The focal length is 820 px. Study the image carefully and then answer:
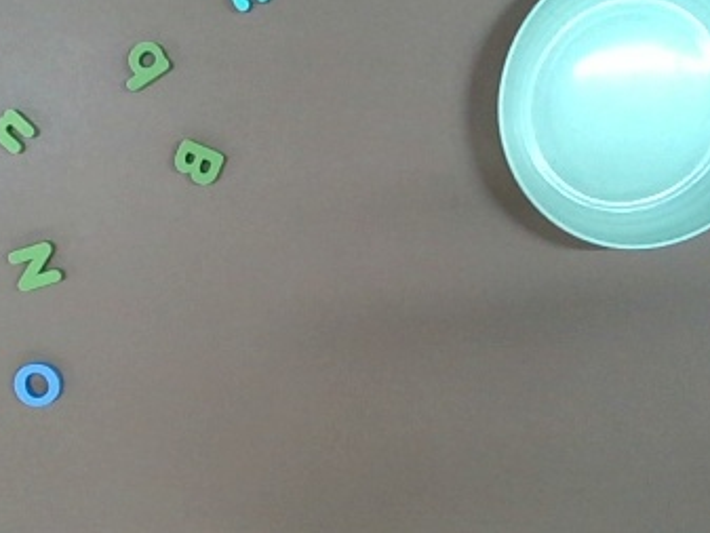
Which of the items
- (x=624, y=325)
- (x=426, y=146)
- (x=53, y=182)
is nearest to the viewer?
(x=53, y=182)

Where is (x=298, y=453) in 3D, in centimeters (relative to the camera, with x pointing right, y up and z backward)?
(-4.3, -13.9, -60.4)

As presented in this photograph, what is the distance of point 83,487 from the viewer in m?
0.584

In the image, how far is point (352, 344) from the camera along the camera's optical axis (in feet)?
1.958

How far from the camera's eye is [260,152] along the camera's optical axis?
0.565 meters

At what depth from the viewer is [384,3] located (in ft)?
1.840

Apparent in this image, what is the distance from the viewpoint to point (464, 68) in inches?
22.69

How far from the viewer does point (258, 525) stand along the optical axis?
0.609 metres

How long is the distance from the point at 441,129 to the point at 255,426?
0.822ft

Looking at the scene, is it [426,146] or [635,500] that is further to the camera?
[635,500]

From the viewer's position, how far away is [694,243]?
2.041 ft

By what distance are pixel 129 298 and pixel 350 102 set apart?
20.7cm

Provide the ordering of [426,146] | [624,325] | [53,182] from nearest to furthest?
[53,182]
[426,146]
[624,325]

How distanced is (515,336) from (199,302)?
9.07 inches

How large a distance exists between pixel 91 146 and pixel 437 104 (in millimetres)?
240

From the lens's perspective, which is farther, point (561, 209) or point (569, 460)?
point (569, 460)

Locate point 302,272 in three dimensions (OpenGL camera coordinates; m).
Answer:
(-0.039, -0.004, -0.583)

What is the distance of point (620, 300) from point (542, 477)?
144 mm

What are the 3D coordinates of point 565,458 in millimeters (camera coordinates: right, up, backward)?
(155, -144, -635)

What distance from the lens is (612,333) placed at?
2.048 ft

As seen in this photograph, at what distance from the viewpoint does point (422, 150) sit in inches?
22.89

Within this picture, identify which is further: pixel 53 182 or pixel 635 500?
pixel 635 500

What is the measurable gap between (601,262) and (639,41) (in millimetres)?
154
